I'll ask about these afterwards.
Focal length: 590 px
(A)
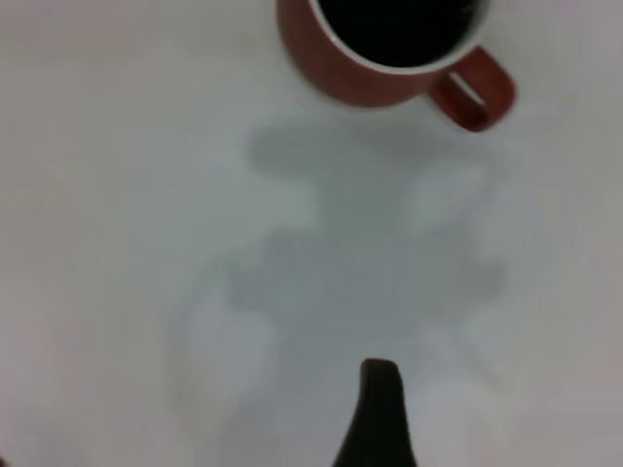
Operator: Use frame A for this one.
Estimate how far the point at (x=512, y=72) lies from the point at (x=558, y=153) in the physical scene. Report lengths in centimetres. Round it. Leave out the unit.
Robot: 6
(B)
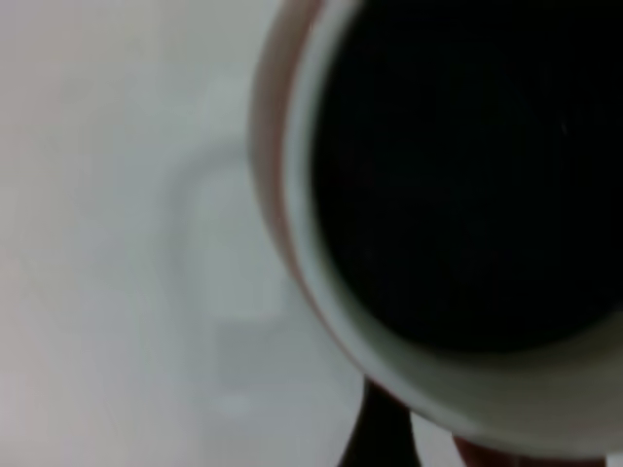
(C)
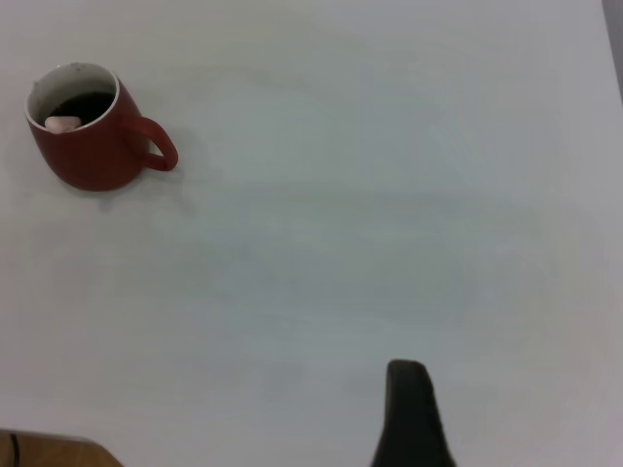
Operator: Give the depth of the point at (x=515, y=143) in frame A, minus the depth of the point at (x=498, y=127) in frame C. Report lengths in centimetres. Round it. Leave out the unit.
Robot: -26
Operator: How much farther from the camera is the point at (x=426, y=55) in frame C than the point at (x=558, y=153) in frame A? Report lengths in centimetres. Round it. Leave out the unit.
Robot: 30
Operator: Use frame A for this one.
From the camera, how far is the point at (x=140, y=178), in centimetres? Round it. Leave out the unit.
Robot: 33
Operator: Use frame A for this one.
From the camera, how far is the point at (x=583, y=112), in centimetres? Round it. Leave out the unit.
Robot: 35
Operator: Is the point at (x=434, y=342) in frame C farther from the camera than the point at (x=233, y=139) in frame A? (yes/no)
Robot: yes
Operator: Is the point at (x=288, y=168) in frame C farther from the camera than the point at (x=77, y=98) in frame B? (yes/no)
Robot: yes
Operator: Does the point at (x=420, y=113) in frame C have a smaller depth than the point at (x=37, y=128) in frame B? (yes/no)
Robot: no
